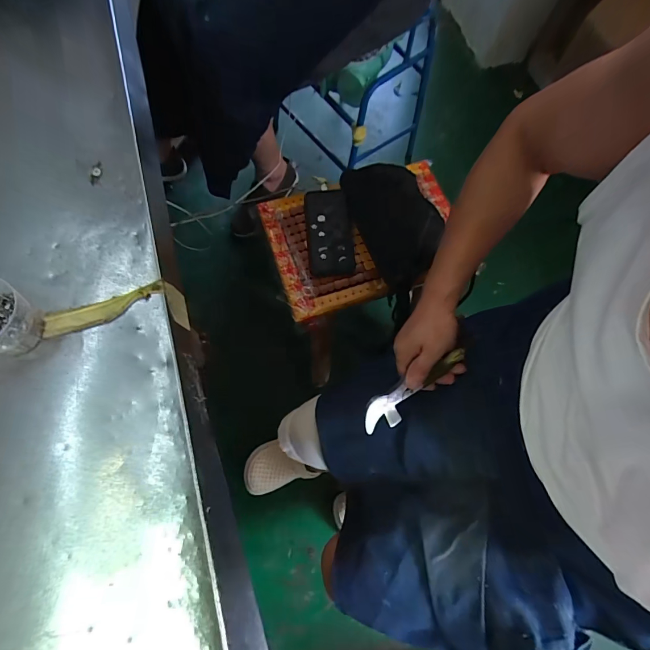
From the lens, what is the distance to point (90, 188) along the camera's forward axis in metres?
0.391

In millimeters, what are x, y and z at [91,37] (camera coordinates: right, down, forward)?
(-305, -375, 476)

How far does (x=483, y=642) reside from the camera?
43.7 cm

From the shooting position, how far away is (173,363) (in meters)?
0.334

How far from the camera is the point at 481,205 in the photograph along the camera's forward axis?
1.383 feet

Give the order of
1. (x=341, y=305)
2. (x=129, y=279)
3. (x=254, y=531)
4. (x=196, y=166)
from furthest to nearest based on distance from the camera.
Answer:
(x=196, y=166)
(x=254, y=531)
(x=341, y=305)
(x=129, y=279)

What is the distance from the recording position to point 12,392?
322mm

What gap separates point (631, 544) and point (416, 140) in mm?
1446

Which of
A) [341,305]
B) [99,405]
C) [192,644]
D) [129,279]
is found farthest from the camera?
[341,305]

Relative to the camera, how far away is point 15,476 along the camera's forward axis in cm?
30.3

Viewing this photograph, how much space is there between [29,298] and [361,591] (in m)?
0.533

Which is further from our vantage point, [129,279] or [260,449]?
[260,449]

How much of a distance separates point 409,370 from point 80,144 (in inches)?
18.51

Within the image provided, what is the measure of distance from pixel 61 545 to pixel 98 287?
22.2cm

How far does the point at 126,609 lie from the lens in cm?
28.2

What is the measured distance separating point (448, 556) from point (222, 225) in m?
1.112

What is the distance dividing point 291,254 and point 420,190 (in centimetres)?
28.6

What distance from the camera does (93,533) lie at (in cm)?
29.5

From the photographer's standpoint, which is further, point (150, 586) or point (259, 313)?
point (259, 313)

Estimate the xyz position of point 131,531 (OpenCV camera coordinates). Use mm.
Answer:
(-158, 169, 299)

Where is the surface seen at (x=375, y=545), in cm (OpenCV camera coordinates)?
(7.0, 30.5, 50.7)

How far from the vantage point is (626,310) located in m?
0.256

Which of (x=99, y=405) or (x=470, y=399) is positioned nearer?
(x=99, y=405)
